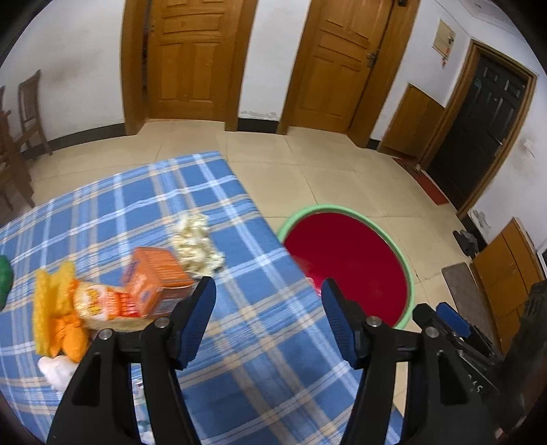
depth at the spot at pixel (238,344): 17.6 cm
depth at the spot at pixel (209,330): 17.9 cm
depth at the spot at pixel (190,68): 131.3 cm
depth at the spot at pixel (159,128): 151.1 cm
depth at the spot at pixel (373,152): 197.0 cm
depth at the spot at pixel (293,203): 116.3 cm
